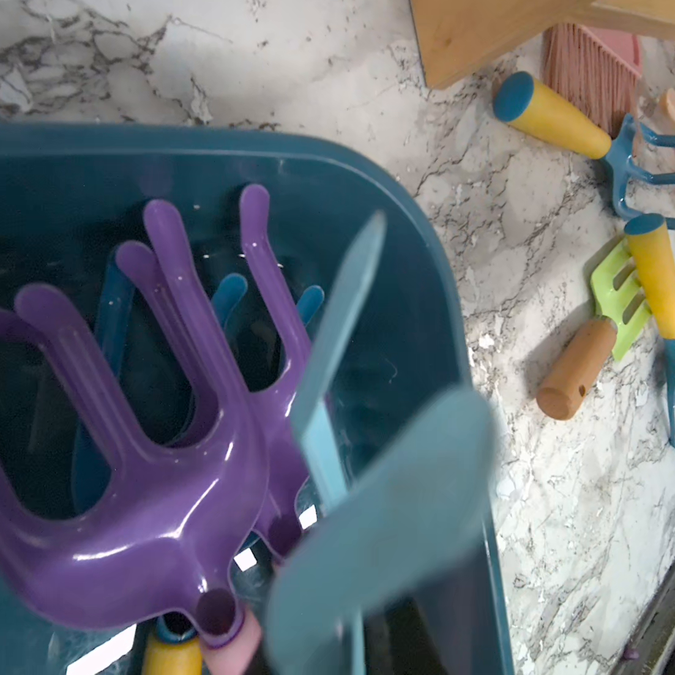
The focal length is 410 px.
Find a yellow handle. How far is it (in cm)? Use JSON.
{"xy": [647, 235], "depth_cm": 30.0}
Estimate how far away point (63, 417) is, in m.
0.125
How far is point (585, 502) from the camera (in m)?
0.291
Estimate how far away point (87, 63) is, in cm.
13.3
